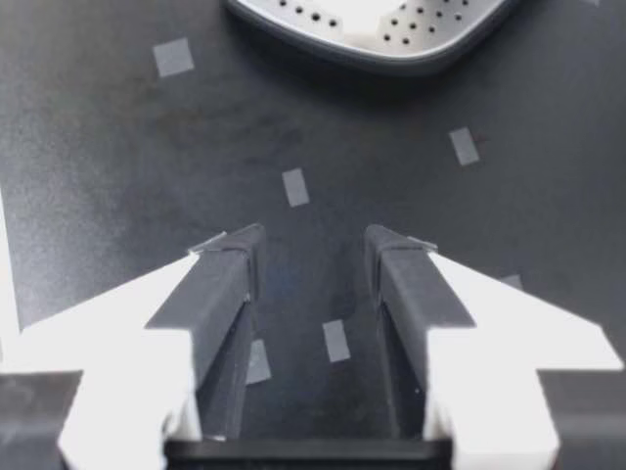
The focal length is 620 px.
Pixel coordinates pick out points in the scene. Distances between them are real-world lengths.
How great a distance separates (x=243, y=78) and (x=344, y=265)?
11.4cm

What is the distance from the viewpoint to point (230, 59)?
333 millimetres

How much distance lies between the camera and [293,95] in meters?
0.327

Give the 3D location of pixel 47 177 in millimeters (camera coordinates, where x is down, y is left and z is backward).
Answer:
(-34, 136, -322)

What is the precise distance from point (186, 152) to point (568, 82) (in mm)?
202

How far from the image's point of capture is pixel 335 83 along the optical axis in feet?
1.076

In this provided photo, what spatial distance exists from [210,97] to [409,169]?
0.363 ft

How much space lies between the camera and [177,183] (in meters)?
0.320

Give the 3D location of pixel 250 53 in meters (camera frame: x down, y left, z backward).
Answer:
(-0.102, 0.032, -0.333)

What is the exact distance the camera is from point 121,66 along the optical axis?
33.4 centimetres

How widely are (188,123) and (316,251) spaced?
95 mm

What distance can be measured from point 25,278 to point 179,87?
12.5cm

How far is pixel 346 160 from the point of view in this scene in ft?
1.049

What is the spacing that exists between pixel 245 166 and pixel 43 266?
0.113m

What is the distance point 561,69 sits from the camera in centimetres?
32.6

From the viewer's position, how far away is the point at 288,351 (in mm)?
301

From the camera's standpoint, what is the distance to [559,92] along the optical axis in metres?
0.323

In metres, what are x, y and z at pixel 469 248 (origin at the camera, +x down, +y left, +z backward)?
(0.002, -0.079, -0.309)
